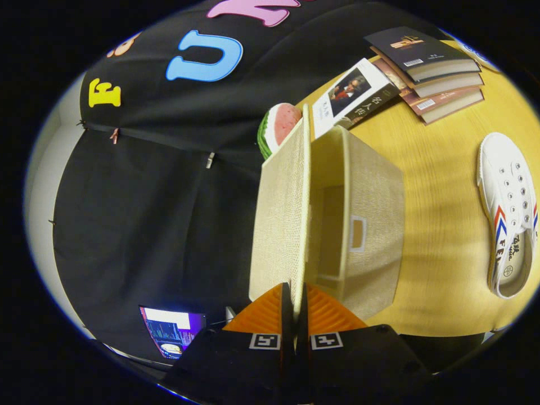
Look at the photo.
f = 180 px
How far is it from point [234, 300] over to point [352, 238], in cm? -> 112.7
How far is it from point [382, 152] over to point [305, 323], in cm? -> 37.1
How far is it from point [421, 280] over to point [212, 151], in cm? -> 128.5
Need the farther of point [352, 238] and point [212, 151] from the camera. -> point [212, 151]
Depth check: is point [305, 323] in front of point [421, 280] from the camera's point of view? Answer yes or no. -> yes
